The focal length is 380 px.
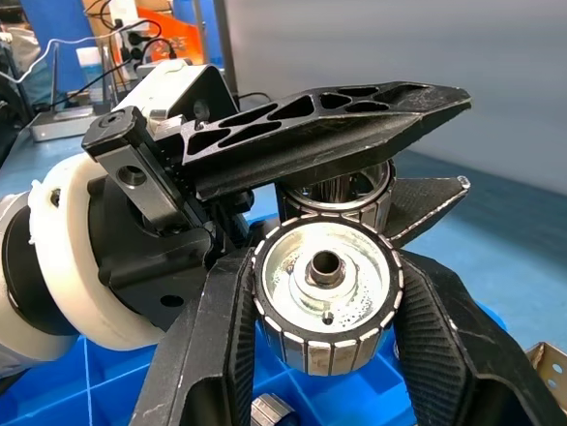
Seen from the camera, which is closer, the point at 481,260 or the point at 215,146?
the point at 215,146

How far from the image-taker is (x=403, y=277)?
3.30 inches

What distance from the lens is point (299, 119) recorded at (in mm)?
86

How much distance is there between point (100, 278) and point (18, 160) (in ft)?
2.919

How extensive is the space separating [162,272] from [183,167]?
3.1cm

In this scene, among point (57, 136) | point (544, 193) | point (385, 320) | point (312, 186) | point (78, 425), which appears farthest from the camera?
point (57, 136)

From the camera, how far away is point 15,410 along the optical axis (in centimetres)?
23.3

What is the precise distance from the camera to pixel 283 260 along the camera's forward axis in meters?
0.088

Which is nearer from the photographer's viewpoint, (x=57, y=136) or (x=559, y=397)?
(x=559, y=397)

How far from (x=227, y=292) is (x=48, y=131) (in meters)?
1.079

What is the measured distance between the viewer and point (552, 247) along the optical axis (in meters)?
0.385

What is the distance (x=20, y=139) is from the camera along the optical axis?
0.976 meters

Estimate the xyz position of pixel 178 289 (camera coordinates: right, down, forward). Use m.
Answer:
(-0.030, 0.022, 0.109)

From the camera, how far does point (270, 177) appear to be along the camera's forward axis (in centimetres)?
9.2

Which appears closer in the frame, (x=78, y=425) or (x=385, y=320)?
(x=385, y=320)

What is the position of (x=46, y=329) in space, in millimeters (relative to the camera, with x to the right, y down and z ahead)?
(-74, 36, 115)

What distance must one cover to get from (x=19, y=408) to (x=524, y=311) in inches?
14.80

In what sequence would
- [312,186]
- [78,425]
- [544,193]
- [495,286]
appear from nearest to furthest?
[312,186] → [78,425] → [495,286] → [544,193]

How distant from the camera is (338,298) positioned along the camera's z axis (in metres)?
0.081

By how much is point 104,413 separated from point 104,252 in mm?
165

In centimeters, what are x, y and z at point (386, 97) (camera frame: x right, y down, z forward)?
(2.3, -2.6, 8.8)

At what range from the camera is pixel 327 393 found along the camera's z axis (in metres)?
0.233

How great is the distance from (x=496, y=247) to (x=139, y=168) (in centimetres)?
39.5
